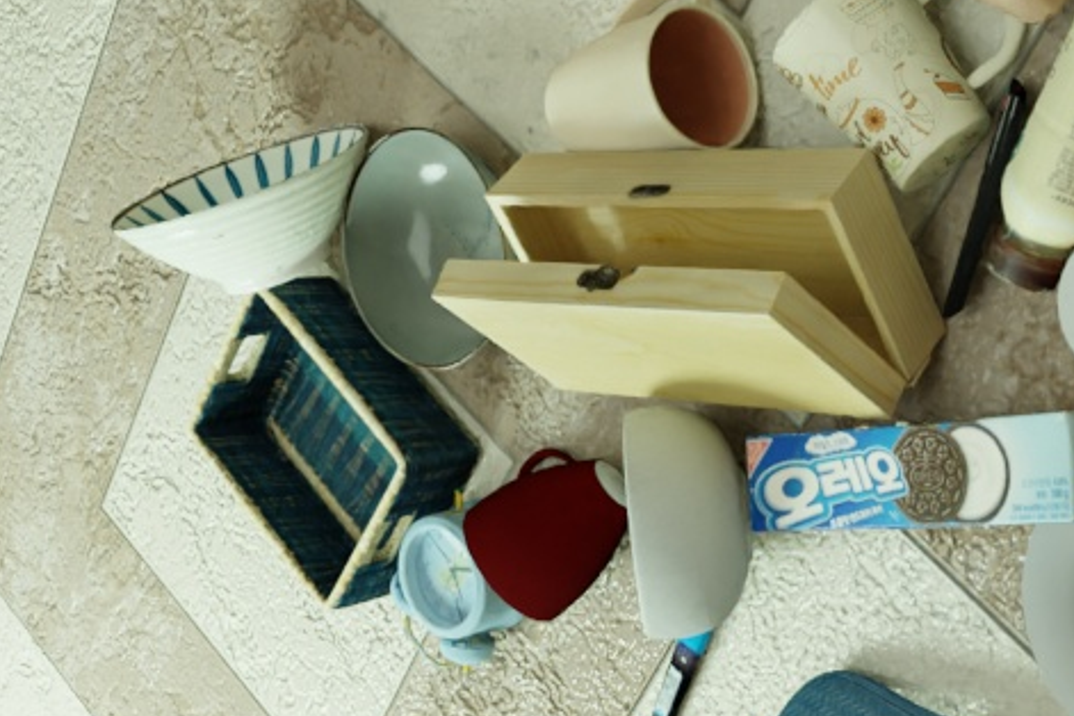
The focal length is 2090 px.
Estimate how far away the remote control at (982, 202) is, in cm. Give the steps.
Edge pixels: (1023, 83), (955, 315)
Physical span across the view ≈ 12.5 cm
Apparent span = √((1023 - 955)² + (315 - 83)²) = 242 px
Distance from the camera = focal length · physical span / apparent span = 2090 · 12.5 / 242 = 108.0 cm
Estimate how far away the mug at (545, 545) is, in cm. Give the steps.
Edge pixels: (486, 583), (619, 471)
Physical span across the view ≈ 10.8 cm
Apparent span = √((619 - 486)² + (583 - 471)²) = 174 px
Distance from the camera = focal length · physical span / apparent span = 2090 · 10.8 / 174 = 129.7 cm
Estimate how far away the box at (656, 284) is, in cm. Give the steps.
Edge pixels: (433, 287), (943, 316)
Physical span across the view ≈ 27.9 cm
Apparent span = √((943 - 433)² + (316 - 287)²) = 511 px
Distance from the camera = focal length · physical span / apparent span = 2090 · 27.9 / 511 = 114.1 cm
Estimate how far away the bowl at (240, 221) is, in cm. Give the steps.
Edge pixels: (112, 227), (368, 143)
Physical span across the view ≈ 17.6 cm
Apparent span = √((368 - 112)² + (227 - 143)²) = 269 px
Distance from the camera = focal length · physical span / apparent span = 2090 · 17.6 / 269 = 136.7 cm
